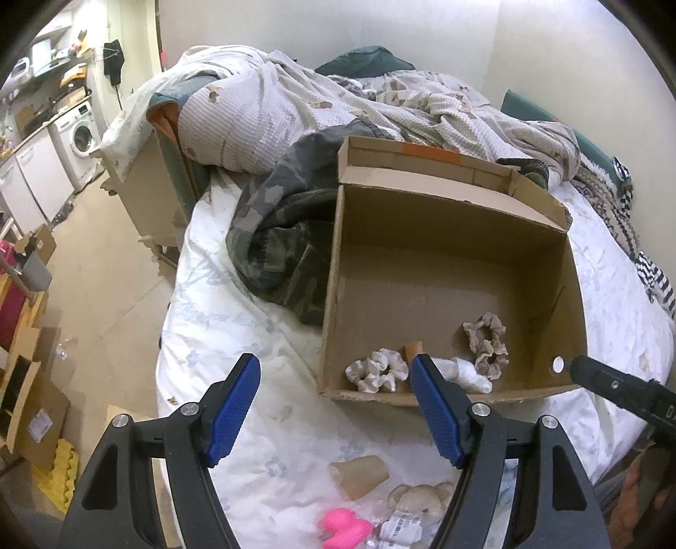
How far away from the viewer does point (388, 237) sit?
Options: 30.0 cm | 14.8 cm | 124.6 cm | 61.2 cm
30.0 cm
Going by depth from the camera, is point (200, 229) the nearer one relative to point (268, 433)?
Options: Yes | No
No
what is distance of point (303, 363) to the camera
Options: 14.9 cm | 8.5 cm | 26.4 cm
26.4 cm
